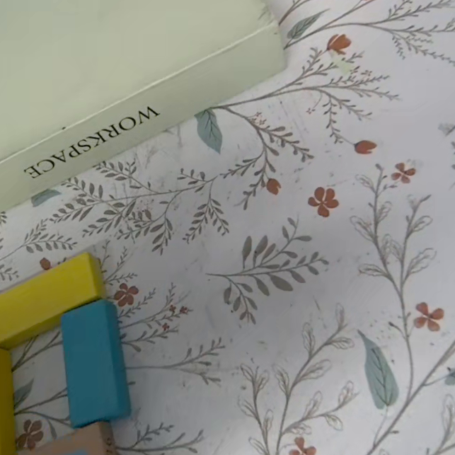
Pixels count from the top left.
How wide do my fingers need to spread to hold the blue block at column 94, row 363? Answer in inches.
Roughly 1.3 in
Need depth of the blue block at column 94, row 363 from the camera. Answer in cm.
Roughly 26.3 cm
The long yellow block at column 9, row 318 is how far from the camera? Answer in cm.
Roughly 29.0 cm
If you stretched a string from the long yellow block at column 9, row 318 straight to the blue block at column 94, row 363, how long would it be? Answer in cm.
Roughly 6.6 cm
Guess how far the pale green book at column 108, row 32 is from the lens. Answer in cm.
Roughly 32.0 cm
